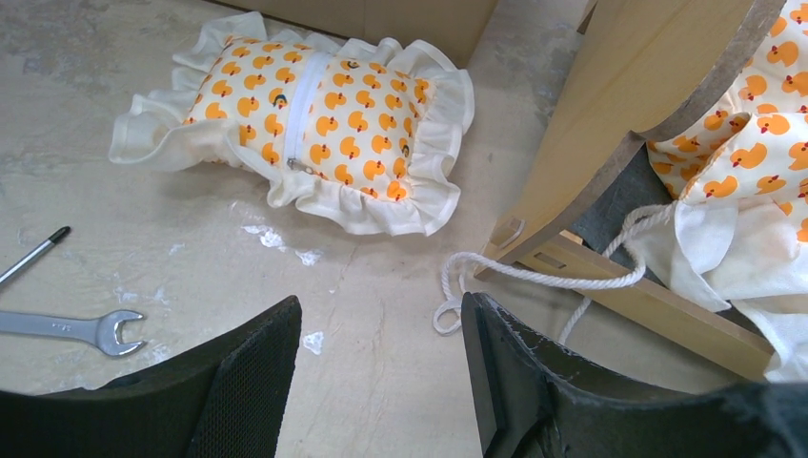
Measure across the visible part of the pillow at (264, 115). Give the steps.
Physical size: about 25.7 cm
Edge pixels: (149, 95), (459, 150)
Apparent size = sqrt((459 - 149)^2 + (150 - 95)^2) = 315 px
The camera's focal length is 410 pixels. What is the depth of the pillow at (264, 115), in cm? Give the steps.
Distance from the camera = focal length * physical size / apparent size = 410 * 25.7 / 315 = 33.5 cm
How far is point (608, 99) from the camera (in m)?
0.236
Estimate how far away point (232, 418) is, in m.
0.087
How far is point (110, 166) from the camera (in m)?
0.335
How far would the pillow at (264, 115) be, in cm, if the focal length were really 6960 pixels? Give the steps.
Distance from the camera = focal length * physical size / apparent size = 6960 * 25.7 / 315 = 567.8 cm
